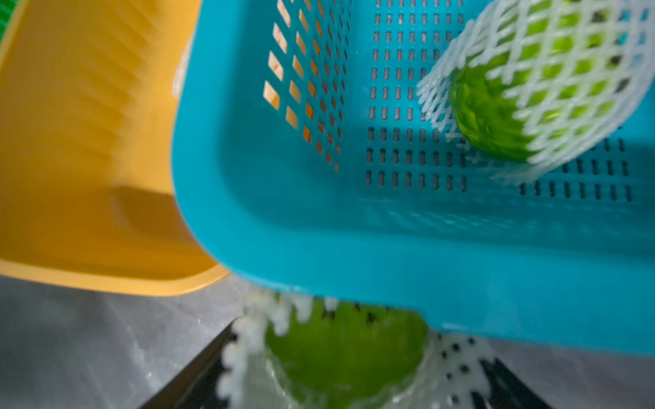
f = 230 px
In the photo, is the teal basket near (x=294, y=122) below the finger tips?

No.

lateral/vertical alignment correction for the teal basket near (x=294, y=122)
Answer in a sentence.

The end effector points straight at the teal basket near (x=294, y=122) after shifting 0.018 meters to the left and 0.073 meters up.

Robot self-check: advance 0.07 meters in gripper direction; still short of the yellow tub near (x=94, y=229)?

no

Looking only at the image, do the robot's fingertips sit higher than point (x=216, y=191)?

No.

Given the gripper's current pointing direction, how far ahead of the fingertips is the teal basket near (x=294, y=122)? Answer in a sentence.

Ignoring sideways offset, the teal basket near (x=294, y=122) is ahead of the fingertips along the gripper's pointing direction by 0.030 meters.

